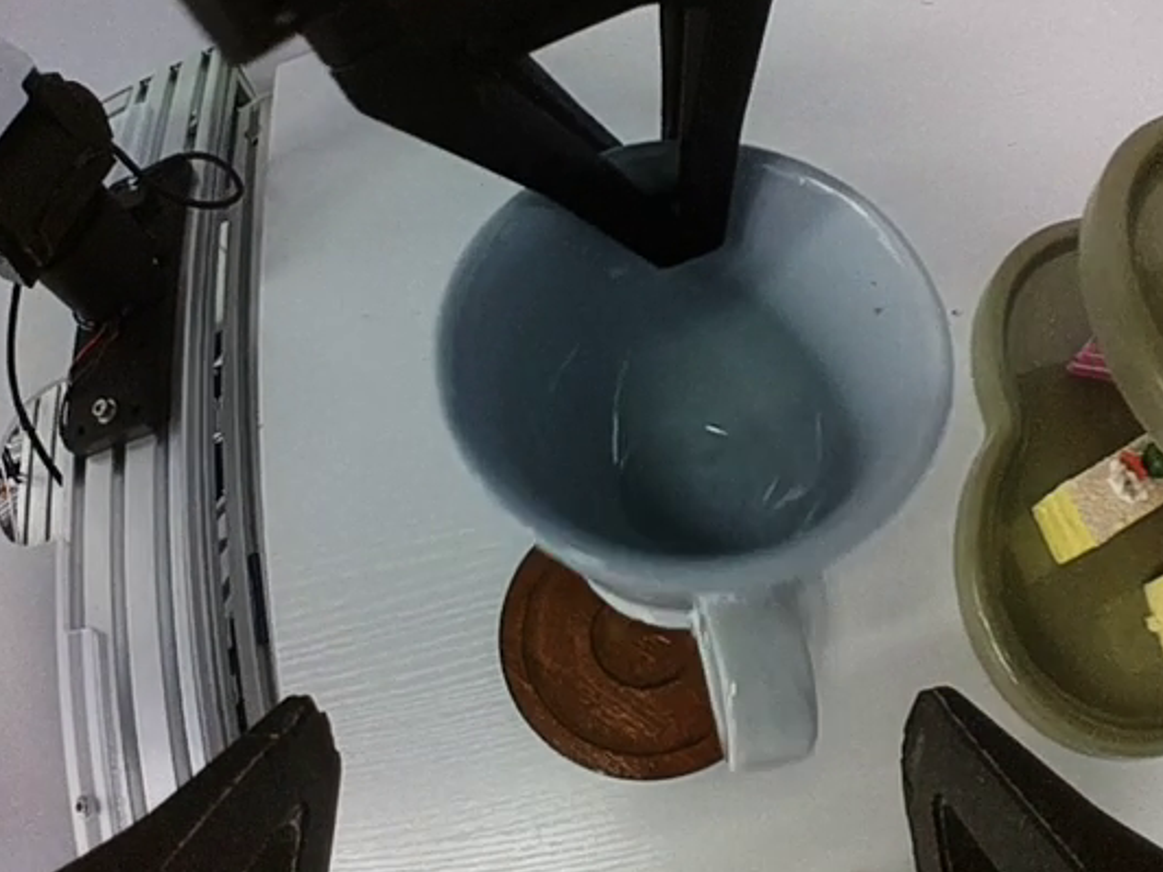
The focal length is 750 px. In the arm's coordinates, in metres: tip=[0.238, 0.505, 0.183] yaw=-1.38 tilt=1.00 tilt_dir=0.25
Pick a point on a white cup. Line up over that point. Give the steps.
White cup: pixel (685, 405)
Going straight down, the gripper lands at: (671, 757)
Gap right in the image: about 0.010 m
Gap up in the image: about 0.075 m
Image right, in the arm's axes = (cos(yaw), sin(yaw)) = (cos(-1.38), sin(-1.38)) = (0.190, -0.982)
Image up, in the arm's axes = (-sin(yaw), cos(yaw)) = (0.982, 0.190)
Move = gap right * image right + gap up * image up = 0.010 * (0.190, -0.982) + 0.075 * (0.982, 0.190) = (0.076, 0.004) m
New position = tip + move = (0.238, 0.505) + (0.076, 0.004) = (0.314, 0.509) m
Length of the move = sqrt(0.076^2 + 0.004^2) = 0.076 m
Already lined up (within 0.02 m)? 0.076 >= 0.02, so no
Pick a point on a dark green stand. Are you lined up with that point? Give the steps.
Dark green stand: pixel (1035, 416)
Going straight down, the gripper lands at: (671, 757)
Gap right in the image: about 0.161 m
Gap up in the image: about 0.123 m
Image right, in the arm's axes = (cos(yaw), sin(yaw)) = (cos(-1.38), sin(-1.38)) = (0.190, -0.982)
Image up, in the arm's axes = (-sin(yaw), cos(yaw)) = (0.982, 0.190)
Move = gap right * image right + gap up * image up = 0.161 * (0.190, -0.982) + 0.123 * (0.982, 0.190) = (0.151, -0.135) m
New position = tip + move = (0.238, 0.505) + (0.151, -0.135) = (0.389, 0.370) m
Length of the move = sqrt(0.151^2 + (-0.135)^2) = 0.203 m
Lined up (within 0.02 m)? 0.203 >= 0.02, so no
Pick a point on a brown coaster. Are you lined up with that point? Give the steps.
Brown coaster: pixel (586, 678)
Going straight down, the gripper lands at: (671, 757)
Gap right in the image: about -0.031 m
Gap up in the image: about 0.030 m
Image right, in the arm's axes = (cos(yaw), sin(yaw)) = (cos(-1.38), sin(-1.38)) = (0.190, -0.982)
Image up, in the arm's axes = (-sin(yaw), cos(yaw)) = (0.982, 0.190)
Move = gap right * image right + gap up * image up = -0.031 * (0.190, -0.982) + 0.030 * (0.982, 0.190) = (0.024, 0.036) m
New position = tip + move = (0.238, 0.505) + (0.024, 0.036) = (0.262, 0.541) m
Length of the move = sqrt(0.024^2 + 0.036^2) = 0.043 m
Lined up (within 0.02 m)? 0.043 >= 0.02, so no
